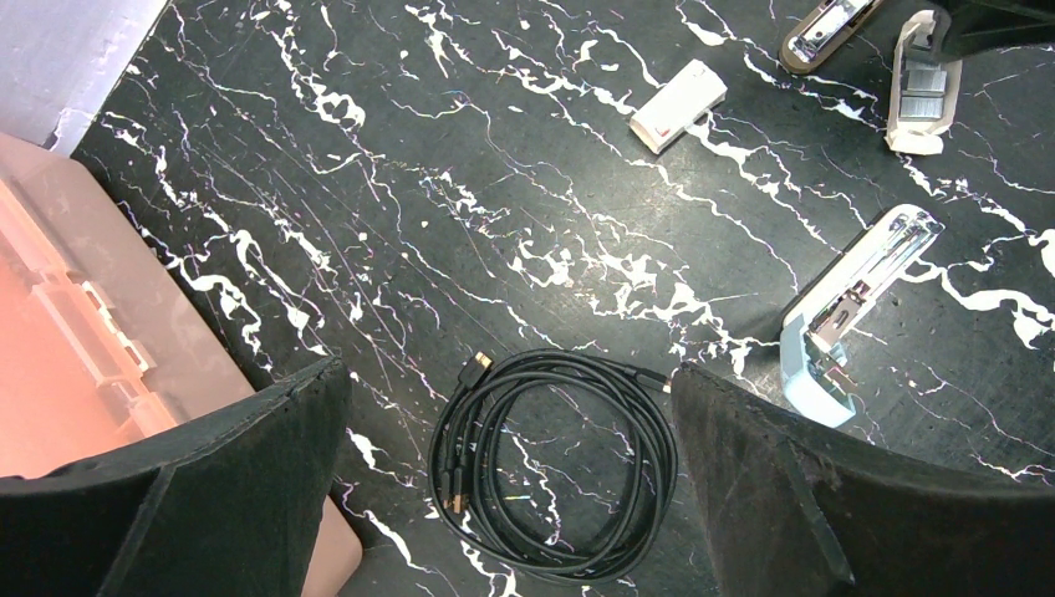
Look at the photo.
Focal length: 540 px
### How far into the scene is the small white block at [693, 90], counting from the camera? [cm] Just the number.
33.2

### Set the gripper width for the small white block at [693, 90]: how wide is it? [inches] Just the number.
1.1

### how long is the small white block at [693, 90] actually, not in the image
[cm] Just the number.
5.8

